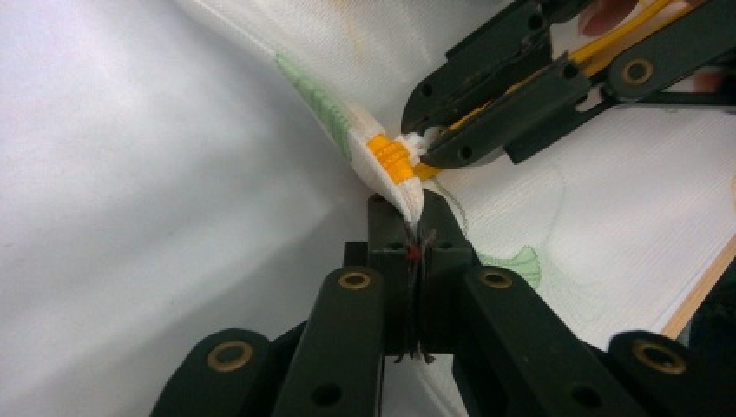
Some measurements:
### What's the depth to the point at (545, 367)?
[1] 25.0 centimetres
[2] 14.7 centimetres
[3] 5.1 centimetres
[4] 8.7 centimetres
[3] 5.1 centimetres

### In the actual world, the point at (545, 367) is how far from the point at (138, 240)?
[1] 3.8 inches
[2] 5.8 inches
[1] 3.8 inches

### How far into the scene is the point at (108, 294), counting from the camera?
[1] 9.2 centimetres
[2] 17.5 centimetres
[1] 9.2 centimetres

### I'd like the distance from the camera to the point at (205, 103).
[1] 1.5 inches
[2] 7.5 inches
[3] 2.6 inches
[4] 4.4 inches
[4] 4.4 inches

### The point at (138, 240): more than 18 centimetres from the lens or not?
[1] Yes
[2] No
[2] No

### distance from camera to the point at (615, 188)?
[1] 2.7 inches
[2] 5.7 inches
[2] 5.7 inches

